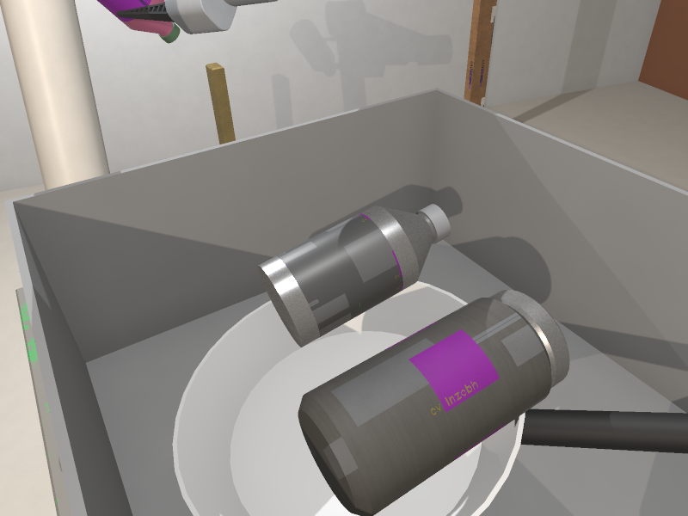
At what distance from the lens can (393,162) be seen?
56.6 cm

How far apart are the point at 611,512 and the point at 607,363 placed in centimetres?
14.0

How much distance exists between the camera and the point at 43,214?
0.40 m

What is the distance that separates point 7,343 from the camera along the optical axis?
1.62 m

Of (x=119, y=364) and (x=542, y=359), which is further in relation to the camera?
(x=119, y=364)

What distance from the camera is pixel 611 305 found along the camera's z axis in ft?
1.48

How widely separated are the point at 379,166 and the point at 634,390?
1.009 feet

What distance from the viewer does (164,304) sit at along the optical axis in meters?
0.50

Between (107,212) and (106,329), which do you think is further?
(106,329)

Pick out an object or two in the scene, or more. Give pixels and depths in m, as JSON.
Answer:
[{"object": "bottle", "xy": [350, 268], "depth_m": 0.386}, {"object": "jar", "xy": [431, 398], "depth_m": 0.275}]

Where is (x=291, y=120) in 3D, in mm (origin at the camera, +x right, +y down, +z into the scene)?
(-262, -680, 2679)

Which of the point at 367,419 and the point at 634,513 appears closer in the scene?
the point at 367,419

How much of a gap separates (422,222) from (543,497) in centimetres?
21.3

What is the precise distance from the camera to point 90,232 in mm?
430

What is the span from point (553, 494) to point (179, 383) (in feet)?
1.00

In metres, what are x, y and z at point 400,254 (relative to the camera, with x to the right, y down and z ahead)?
(0.041, -0.003, 0.397)

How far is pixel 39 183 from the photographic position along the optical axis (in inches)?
96.01

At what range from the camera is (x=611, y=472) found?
384 mm
